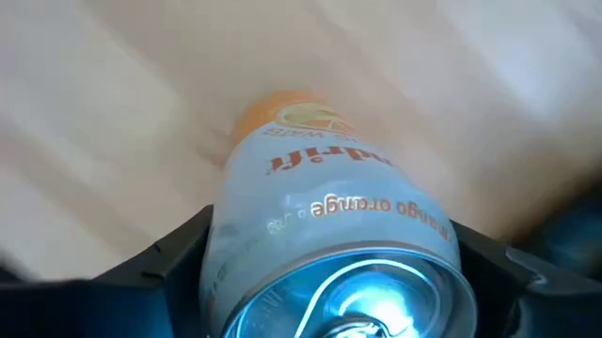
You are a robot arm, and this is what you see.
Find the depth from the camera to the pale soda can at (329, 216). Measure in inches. I'd say 2.5 inches.
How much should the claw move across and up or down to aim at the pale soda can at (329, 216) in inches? 0.2 inches to the left and 1.0 inches up in the gripper frame.
